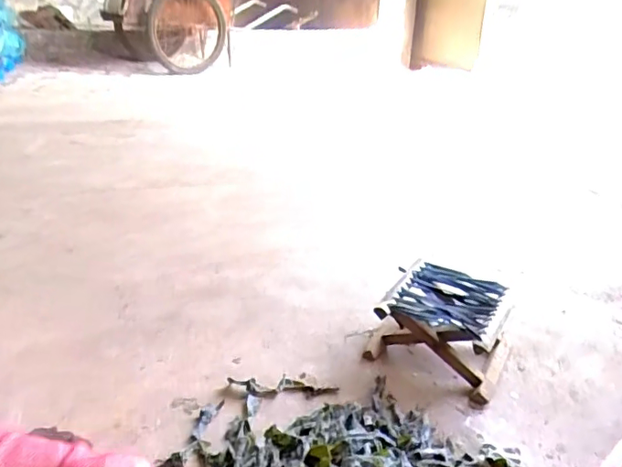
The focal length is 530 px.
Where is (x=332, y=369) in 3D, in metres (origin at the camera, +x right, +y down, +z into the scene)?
(0.044, 0.275, 1.075)

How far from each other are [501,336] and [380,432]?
1.446 feet

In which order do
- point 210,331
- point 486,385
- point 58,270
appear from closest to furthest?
1. point 486,385
2. point 210,331
3. point 58,270

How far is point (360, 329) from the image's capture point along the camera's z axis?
1207mm

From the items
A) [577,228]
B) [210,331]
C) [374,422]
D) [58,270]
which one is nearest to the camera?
[374,422]

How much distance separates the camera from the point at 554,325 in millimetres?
1346

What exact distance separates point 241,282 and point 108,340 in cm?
32.6

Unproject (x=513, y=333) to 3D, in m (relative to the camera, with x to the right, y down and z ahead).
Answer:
(0.464, 0.229, 1.213)

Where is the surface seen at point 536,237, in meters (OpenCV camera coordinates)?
(0.734, 0.013, 1.725)

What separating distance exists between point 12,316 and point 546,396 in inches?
47.39

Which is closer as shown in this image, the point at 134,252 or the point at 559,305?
the point at 559,305

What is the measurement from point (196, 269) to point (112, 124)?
1359mm

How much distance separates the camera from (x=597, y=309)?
4.591 feet

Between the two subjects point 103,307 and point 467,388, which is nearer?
point 467,388

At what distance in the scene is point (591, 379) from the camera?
43.23 inches

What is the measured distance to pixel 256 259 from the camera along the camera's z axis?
147.3cm

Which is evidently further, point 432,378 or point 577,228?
point 577,228

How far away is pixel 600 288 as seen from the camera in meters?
1.47

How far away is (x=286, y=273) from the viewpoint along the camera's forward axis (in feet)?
4.84

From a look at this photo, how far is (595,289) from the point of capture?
4.821ft

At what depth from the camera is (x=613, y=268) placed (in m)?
1.58

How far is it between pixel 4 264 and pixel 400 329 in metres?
0.97

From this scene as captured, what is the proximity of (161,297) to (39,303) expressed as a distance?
28.0 cm
